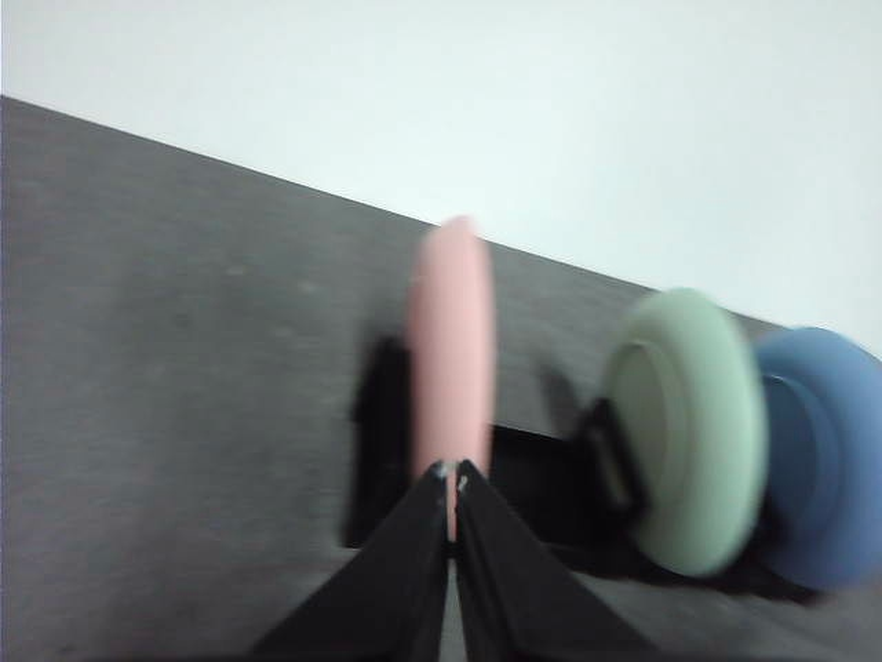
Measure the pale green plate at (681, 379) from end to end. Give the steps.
Actual span: about 18.0 cm
Endpoints: (663, 293), (719, 570)
Span in the image = sqrt((719 - 663)^2 + (570 - 293)^2) = 283 px
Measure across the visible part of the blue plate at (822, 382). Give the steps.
Actual span: about 18.3 cm
Endpoints: (818, 329), (828, 588)
Span in the image = sqrt((828 - 818)^2 + (588 - 329)^2) = 259 px
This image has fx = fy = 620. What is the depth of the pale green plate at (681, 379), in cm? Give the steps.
Distance from the camera = focal length * actual span / span in the image = 620 * 18.0 / 283 = 39.4 cm
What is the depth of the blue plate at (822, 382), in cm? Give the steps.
Distance from the camera = focal length * actual span / span in the image = 620 * 18.3 / 259 = 43.8 cm
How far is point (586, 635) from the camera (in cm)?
6.9
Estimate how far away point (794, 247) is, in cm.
88.7
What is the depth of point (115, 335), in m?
0.450
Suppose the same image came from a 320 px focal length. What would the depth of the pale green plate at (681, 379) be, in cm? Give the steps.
Distance from the camera = focal length * actual span / span in the image = 320 * 18.0 / 283 = 20.4 cm
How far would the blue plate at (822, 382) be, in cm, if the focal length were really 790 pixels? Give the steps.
Distance from the camera = focal length * actual span / span in the image = 790 * 18.3 / 259 = 55.8 cm
